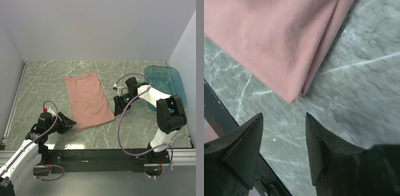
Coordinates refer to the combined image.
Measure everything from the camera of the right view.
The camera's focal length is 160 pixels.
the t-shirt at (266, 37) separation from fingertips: 8.2 cm.
